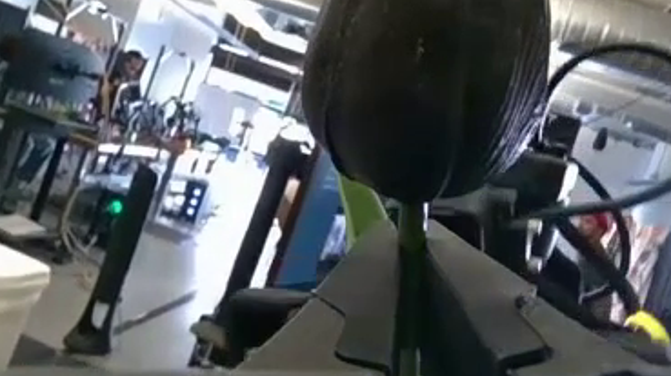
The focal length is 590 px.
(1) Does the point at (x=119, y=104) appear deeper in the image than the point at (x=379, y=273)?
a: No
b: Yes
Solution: b
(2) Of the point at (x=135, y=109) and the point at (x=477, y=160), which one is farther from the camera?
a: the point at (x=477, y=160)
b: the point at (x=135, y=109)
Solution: b
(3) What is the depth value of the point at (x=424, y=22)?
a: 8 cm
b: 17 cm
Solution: a
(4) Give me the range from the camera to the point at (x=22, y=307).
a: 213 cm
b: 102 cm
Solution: a
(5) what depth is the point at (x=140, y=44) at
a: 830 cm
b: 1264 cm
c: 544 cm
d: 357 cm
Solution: c
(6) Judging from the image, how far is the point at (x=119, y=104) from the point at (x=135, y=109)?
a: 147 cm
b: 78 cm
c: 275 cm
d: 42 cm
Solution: d
